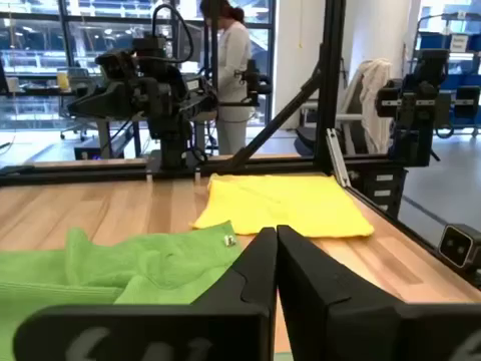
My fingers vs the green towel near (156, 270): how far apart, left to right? Left 0.119 m.
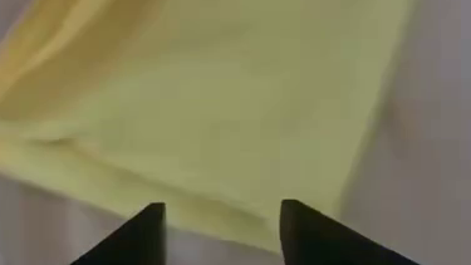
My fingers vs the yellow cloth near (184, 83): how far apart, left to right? Left 0.010 m.
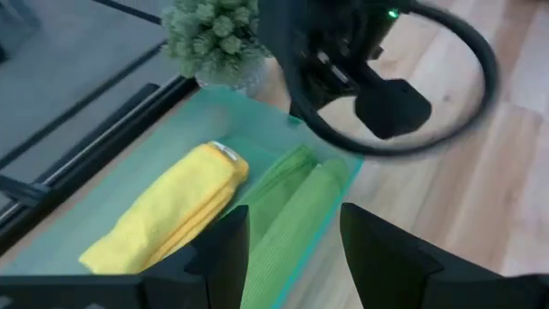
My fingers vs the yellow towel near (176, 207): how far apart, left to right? Left 0.093 m.
